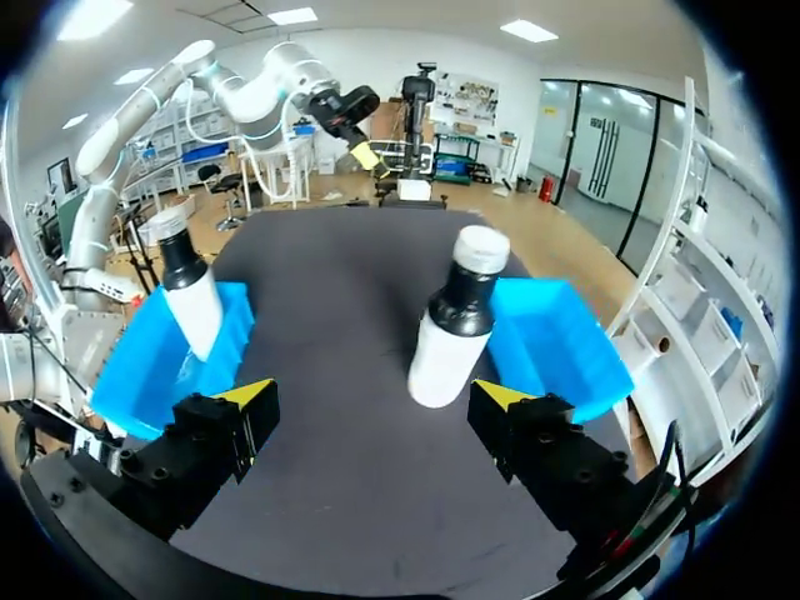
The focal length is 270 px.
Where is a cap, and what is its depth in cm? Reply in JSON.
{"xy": [481, 250], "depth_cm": 17.3}
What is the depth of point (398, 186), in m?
2.519
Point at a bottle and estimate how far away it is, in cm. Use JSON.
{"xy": [456, 324], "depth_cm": 20.4}
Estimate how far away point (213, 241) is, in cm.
202.0
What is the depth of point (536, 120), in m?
3.602
